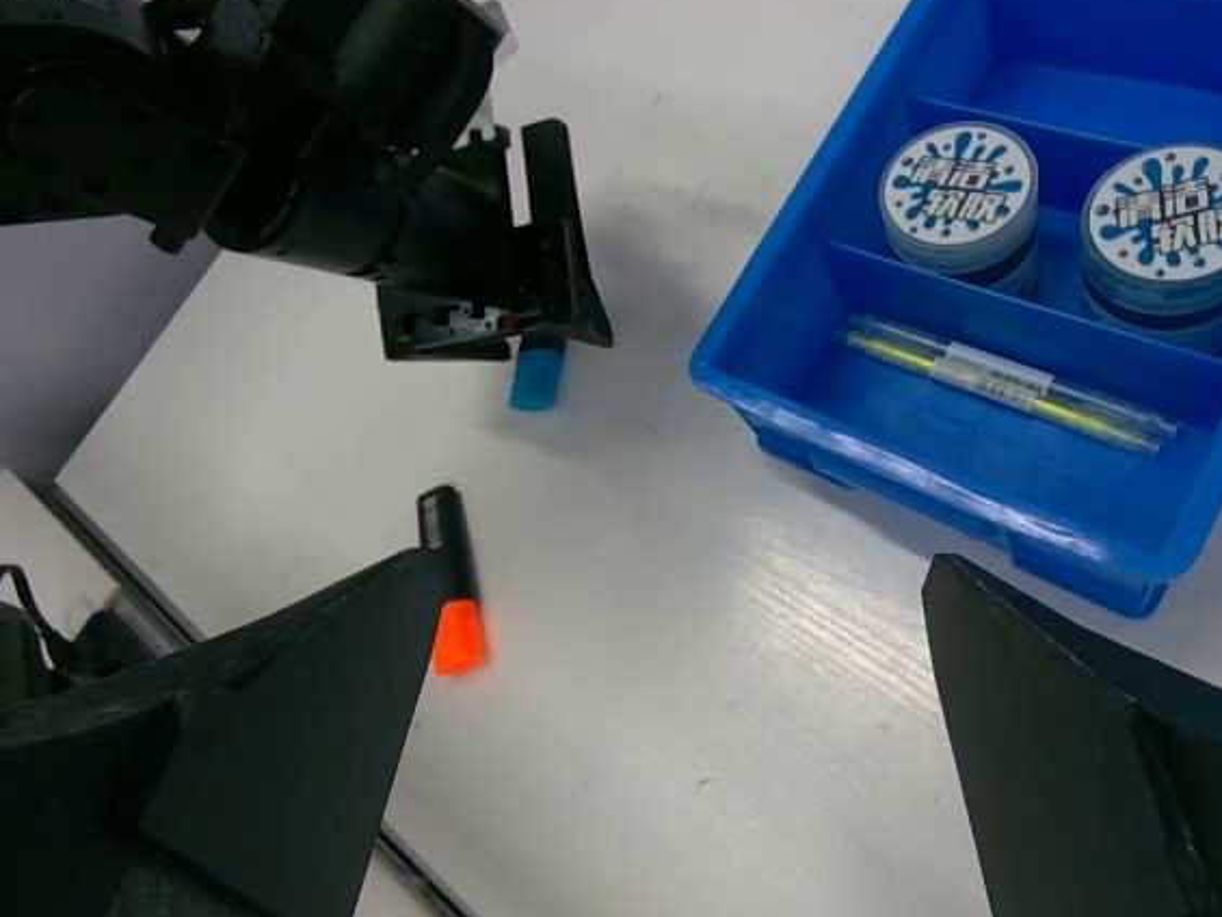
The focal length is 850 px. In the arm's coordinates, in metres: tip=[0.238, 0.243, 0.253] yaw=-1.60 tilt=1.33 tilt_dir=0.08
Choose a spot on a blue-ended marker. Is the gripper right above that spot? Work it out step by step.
Blue-ended marker: at (535, 388)
Where the gripper would land: (916, 735)
Error right in the picture ≈ -0.187 m
Error up in the picture ≈ 0.189 m
Picture right, in the arm's axes = (cos(yaw), sin(yaw)) = (cos(-1.60), sin(-1.60)) = (-0.029, -1.000)
Picture up, in the arm's axes = (-sin(yaw), cos(yaw)) = (1.000, -0.029)
Move = error right · picture right + error up · picture up = -0.187 · (-0.029, -1.000) + 0.189 · (1.000, -0.029) = (0.194, 0.182) m
Goal = tip + move = (0.238, 0.243) + (0.194, 0.182) = (0.432, 0.425) m
Length of the move = √(0.194² + 0.182²) = 0.266 m
Lined up (within 0.02 m)? 0.266 ≥ 0.02, so no
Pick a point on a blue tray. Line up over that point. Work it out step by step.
Blue tray: at (1104, 52)
Where the gripper would land: (916, 735)
Error right in the picture ≈ 0.125 m
Error up in the picture ≈ 0.312 m
Picture right, in the arm's axes = (cos(yaw), sin(yaw)) = (cos(-1.60), sin(-1.60)) = (-0.029, -1.000)
Picture up, in the arm's axes = (-sin(yaw), cos(yaw)) = (1.000, -0.029)
Move = error right · picture right + error up · picture up = 0.125 · (-0.029, -1.000) + 0.312 · (1.000, -0.029) = (0.308, -0.134) m
Goal = tip + move = (0.238, 0.243) + (0.308, -0.134) = (0.546, 0.109) m
Length of the move = √(0.308² + (-0.134)²) = 0.336 m
Lined up before moving (within 0.02 m)? 0.336 ≥ 0.02, so no
